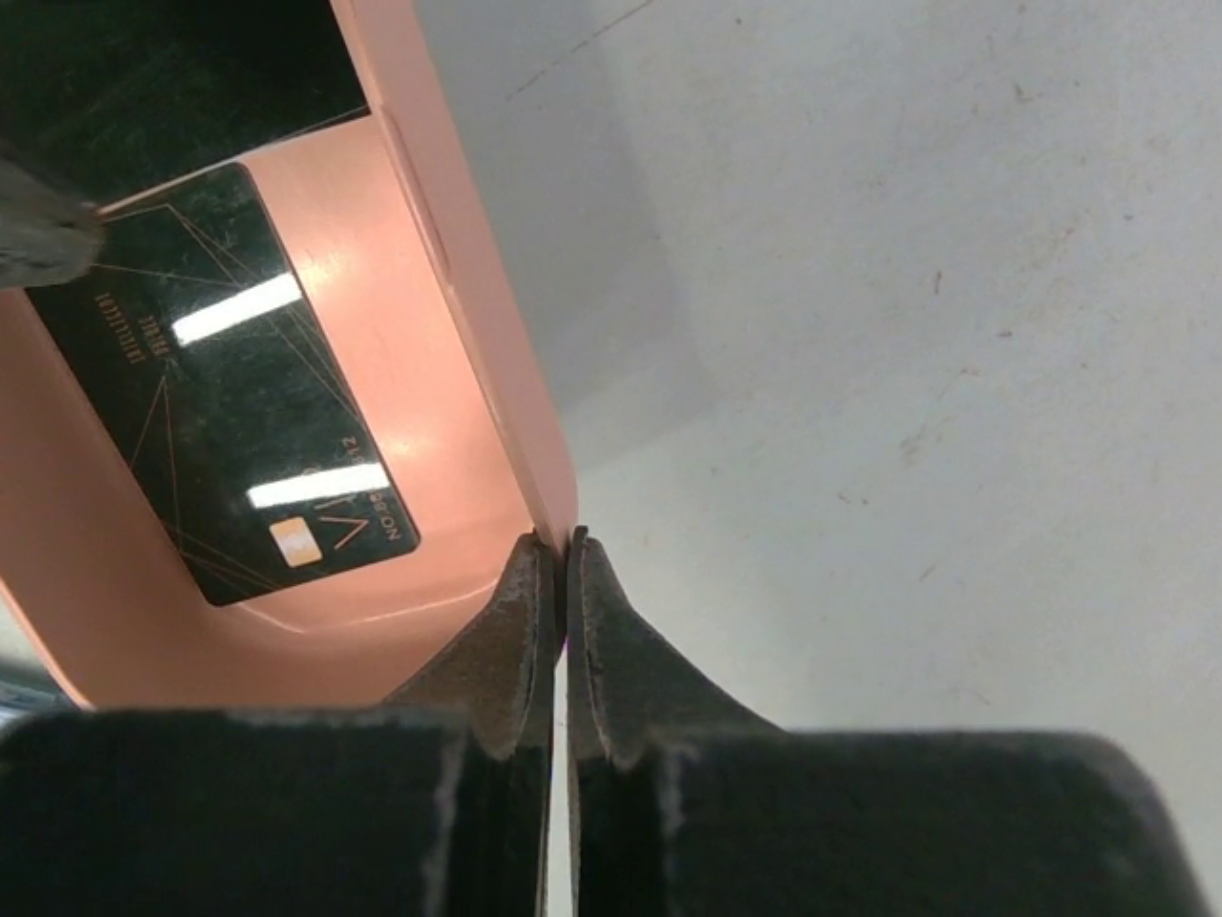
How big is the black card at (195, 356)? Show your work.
Actual span ≈ 8.2 cm
Endpoints: (125, 207), (302, 582)
Apparent span = √((302 − 125)² + (582 − 207)²) = 415 px
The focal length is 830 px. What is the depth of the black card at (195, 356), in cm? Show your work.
Distance = focal length × actual span / apparent span = 830 × 8.2 / 415 = 16.4 cm
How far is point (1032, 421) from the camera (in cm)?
30.0
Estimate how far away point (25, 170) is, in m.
0.079
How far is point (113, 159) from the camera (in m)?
0.144
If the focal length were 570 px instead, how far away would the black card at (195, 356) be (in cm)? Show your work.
Distance = focal length × actual span / apparent span = 570 × 8.2 / 415 = 11.3 cm
